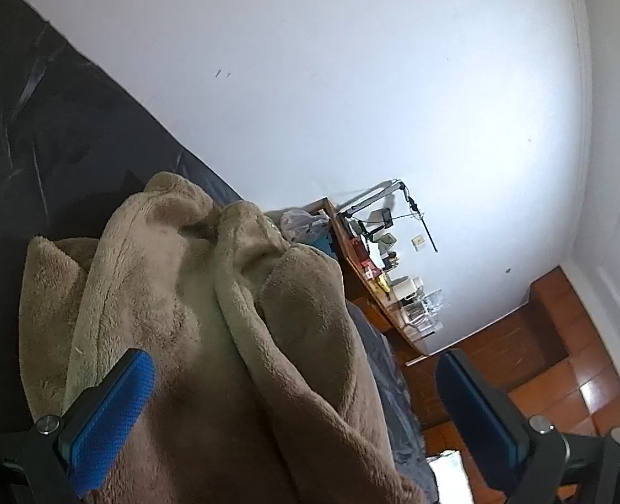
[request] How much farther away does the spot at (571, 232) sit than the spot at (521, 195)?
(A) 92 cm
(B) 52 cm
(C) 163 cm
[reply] B
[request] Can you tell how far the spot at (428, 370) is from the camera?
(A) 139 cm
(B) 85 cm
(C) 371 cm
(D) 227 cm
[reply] C
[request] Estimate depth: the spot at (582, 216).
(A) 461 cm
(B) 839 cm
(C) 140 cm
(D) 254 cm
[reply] D
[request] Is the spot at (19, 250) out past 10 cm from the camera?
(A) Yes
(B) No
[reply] A
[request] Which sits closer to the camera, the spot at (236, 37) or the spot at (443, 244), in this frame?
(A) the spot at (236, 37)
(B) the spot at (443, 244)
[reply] A
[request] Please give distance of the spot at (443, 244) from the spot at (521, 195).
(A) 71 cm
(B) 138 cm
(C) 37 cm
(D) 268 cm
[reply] A
